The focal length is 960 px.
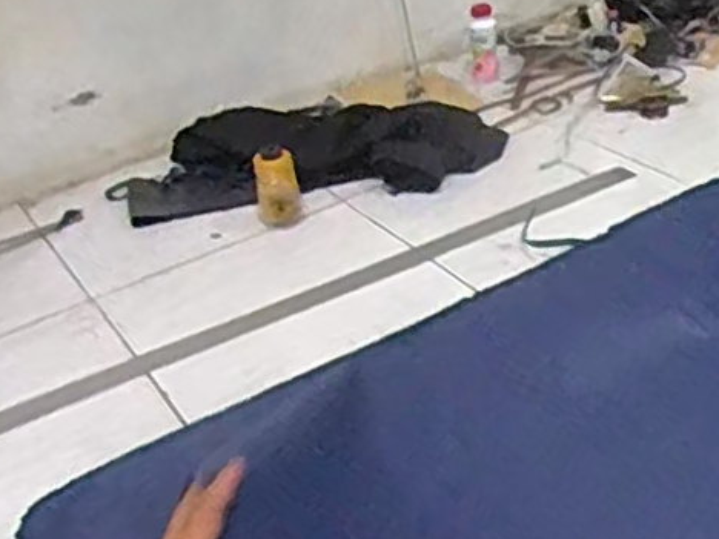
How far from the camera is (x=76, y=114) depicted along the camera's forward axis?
1.581 meters

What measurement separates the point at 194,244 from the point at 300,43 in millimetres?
532

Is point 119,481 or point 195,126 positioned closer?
point 119,481

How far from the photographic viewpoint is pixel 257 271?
133.9 cm

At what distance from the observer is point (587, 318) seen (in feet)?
3.313

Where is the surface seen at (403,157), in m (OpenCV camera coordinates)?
(0.069, -0.177, 1.506)

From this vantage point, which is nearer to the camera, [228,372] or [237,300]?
[228,372]

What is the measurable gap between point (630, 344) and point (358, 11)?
3.356 feet

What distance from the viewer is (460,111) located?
1652 millimetres

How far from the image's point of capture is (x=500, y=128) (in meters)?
1.601

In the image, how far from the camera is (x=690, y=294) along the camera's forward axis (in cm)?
106.9

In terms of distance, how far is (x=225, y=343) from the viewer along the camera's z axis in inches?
46.12

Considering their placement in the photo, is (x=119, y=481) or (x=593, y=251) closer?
(x=119, y=481)

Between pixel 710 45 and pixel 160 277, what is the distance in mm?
1133

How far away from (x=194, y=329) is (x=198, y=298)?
0.094 meters

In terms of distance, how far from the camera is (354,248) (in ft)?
4.494

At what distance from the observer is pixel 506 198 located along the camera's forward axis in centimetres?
137.3

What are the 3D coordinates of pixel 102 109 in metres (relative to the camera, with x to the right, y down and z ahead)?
(-0.435, -0.271, 1.621)

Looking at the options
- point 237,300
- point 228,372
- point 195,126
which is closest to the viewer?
point 228,372

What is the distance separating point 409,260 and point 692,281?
367mm

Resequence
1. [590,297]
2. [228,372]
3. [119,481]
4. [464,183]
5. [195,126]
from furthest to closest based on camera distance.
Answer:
[195,126] → [464,183] → [228,372] → [590,297] → [119,481]

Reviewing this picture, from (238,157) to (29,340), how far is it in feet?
1.639

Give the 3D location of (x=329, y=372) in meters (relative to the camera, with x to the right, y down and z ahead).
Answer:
(-0.031, 0.108, 1.013)
